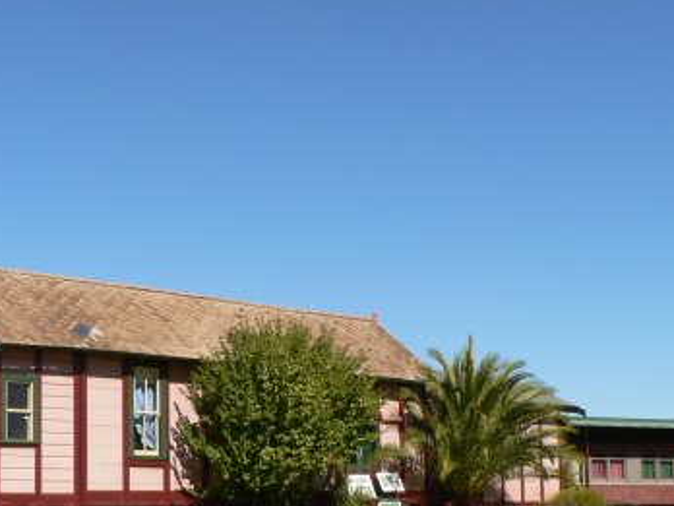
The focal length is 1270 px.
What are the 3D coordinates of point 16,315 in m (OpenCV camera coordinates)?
(-7.69, 1.49, 30.35)

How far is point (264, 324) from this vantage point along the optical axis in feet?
112

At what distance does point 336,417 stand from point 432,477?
6980 mm

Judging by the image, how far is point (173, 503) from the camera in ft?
104

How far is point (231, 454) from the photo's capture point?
103 ft

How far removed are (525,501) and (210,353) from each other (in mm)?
15208

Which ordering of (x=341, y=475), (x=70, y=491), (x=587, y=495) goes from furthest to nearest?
(x=587, y=495)
(x=341, y=475)
(x=70, y=491)

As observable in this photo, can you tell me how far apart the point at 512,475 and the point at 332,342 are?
443 inches

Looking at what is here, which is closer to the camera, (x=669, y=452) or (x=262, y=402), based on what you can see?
(x=262, y=402)

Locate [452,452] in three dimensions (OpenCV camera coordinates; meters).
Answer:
(3.49, 6.04, 38.24)

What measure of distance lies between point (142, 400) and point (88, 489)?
2.83 metres

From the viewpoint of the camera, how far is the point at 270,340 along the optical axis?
106 ft

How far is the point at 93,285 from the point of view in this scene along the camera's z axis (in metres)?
34.3

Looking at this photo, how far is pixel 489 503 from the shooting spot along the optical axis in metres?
41.8

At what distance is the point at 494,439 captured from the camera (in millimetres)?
37996

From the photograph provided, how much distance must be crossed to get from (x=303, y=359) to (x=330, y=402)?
4.60 ft

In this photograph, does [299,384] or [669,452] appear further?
[669,452]

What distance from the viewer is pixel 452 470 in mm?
38017

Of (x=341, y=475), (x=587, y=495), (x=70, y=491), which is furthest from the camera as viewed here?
(x=587, y=495)

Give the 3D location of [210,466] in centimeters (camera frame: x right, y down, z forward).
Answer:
(-330, 554, 3275)

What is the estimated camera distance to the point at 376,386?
124ft

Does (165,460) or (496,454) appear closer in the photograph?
(165,460)

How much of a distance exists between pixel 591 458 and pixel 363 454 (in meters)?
13.5
